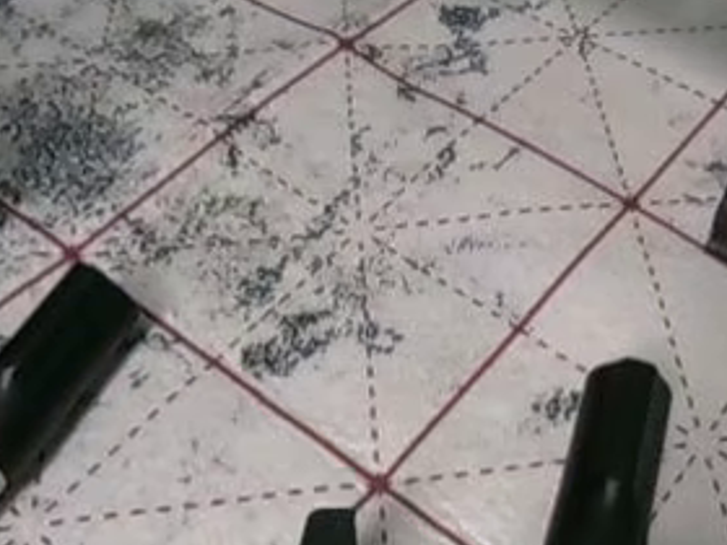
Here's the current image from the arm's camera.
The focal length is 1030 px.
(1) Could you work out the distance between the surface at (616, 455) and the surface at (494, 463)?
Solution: 0.031 m.
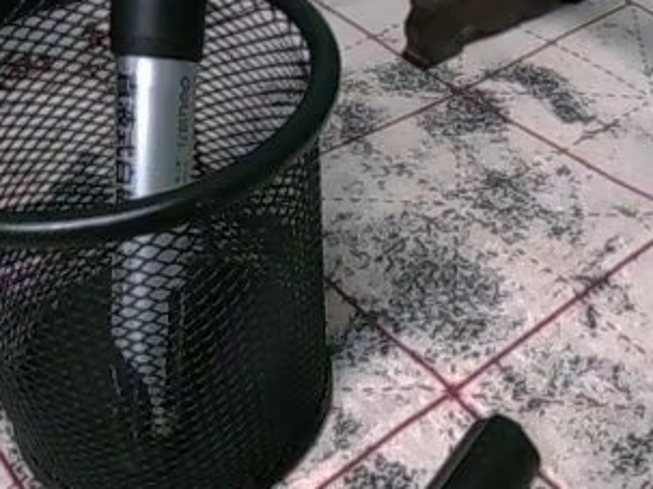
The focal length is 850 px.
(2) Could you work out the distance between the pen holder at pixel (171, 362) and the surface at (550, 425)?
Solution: 0.103 m.
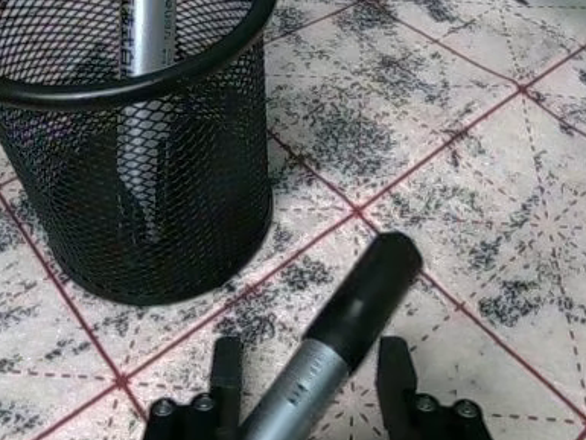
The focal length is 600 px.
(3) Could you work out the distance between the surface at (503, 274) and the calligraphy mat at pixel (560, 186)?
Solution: 0.049 m.
